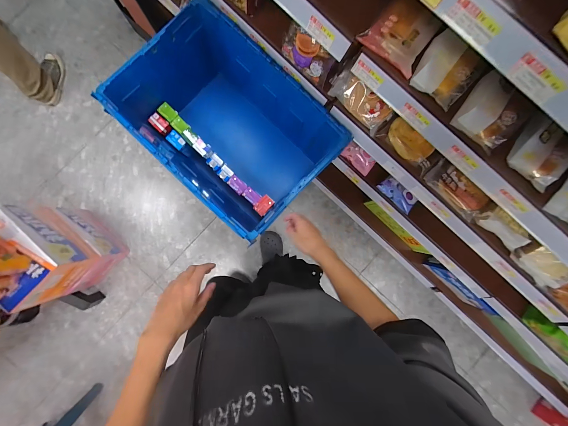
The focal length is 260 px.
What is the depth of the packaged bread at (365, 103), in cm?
66.7
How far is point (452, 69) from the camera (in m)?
0.429
